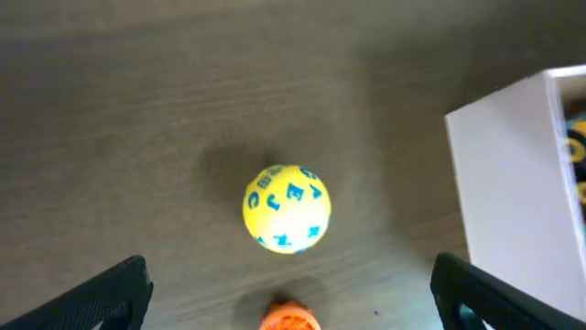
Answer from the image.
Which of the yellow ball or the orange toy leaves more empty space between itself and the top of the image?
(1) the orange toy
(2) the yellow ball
1
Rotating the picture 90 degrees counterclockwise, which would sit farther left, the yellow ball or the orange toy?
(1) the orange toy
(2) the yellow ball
2
